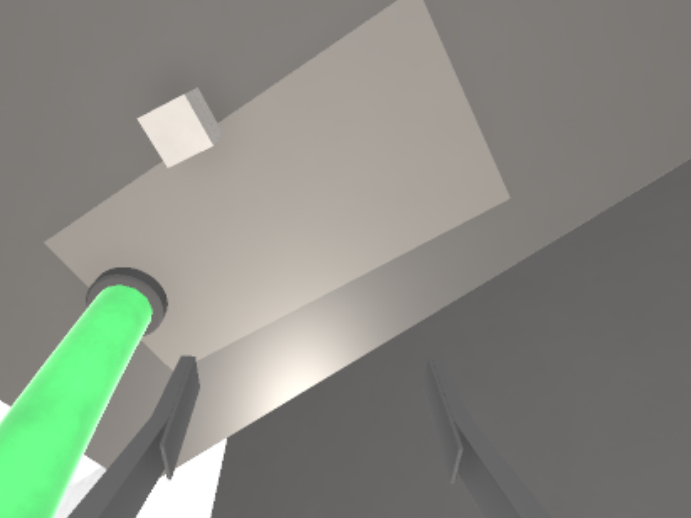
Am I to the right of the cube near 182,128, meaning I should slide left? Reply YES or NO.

YES

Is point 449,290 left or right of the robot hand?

right

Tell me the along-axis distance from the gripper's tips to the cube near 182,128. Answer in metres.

0.261

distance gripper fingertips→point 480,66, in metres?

0.359

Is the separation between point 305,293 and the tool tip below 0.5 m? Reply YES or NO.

YES

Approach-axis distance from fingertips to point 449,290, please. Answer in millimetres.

311

